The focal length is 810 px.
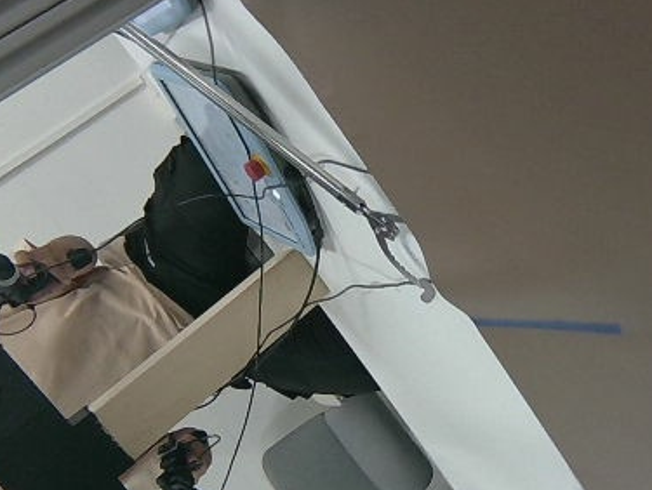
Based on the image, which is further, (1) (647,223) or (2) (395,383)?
(2) (395,383)

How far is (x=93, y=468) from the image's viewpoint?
3.927 feet

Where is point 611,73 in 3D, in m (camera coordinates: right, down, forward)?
(0.148, -0.089, 0.412)

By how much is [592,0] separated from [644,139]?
8.0 cm

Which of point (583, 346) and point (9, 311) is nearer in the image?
point (583, 346)

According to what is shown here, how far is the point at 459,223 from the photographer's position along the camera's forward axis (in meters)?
0.635

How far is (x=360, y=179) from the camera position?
0.984 meters

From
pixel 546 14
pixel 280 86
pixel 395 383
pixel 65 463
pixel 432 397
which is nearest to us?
pixel 546 14

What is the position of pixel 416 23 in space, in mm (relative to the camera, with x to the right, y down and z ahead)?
(58, -141, 517)

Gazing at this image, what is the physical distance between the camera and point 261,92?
105.2 centimetres

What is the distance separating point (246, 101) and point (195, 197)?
45.3 cm

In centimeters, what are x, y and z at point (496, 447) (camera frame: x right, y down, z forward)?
(26.2, 31.2, 121.9)

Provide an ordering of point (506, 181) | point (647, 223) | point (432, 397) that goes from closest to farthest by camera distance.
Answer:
point (647, 223) < point (506, 181) < point (432, 397)

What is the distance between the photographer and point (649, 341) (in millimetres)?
531

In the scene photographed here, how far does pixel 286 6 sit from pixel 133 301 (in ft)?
3.851

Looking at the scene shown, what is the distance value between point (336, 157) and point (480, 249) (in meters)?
0.397

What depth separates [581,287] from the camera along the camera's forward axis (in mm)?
555

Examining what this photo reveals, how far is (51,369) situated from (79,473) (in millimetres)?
498

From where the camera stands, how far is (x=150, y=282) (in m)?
1.717

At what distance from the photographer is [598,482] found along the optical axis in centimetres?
73.3

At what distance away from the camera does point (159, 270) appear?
1.686 meters

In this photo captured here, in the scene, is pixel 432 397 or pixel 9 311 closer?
pixel 432 397

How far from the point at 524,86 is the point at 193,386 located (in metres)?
0.927
